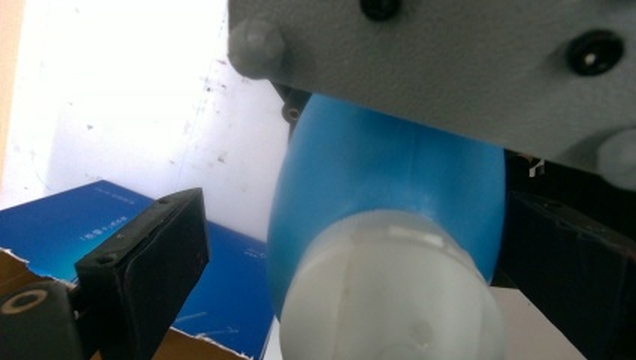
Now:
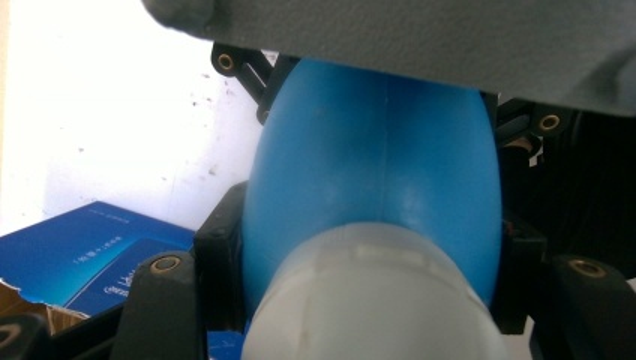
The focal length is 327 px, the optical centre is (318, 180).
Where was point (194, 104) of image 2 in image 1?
[208, 89]
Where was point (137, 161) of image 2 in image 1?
[146, 142]
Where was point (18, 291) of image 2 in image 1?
[26, 263]
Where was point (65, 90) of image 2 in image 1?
[78, 66]
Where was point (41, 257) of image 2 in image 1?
[47, 231]
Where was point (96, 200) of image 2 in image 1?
[102, 179]
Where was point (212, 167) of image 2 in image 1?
[221, 154]
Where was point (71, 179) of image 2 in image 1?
[77, 156]
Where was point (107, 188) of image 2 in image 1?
[113, 167]
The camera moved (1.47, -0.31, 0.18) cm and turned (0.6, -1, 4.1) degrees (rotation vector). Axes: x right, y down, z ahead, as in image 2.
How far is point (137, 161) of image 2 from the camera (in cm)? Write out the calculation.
Match in image 1: (146, 142)
Lens distortion: small
Corrected for the turn = (146, 142) rotated by (-0.6, 1, -4.1) degrees = (151, 158)
Disparity in x = 151 - 137 = 14 px
Pixels from centre = 151 - 318 = -167 px
Depth = (focal length * move right - pixels from centre * move ahead) / disparity = (327 * 1.47 - (-167) * 0.18) / 14 = (480.69 - (-30.06)) / 14 = 510.75 / 14 = 36.5 cm
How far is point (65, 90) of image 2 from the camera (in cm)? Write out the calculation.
Match in image 1: (78, 66)
Lens distortion: small
Corrected for the turn = (78, 66) rotated by (-0.6, 1, -4.1) degrees = (80, 88)
Disparity in x = 80 - 65 = 15 px
Pixels from centre = 80 - 318 = -238 px
Depth = (focal length * move right - pixels from centre * move ahead) / disparity = (327 * 1.47 - (-238) * 0.18) / 15 = (480.69 - (-42.84)) / 15 = 523.53 / 15 = 34.9 cm
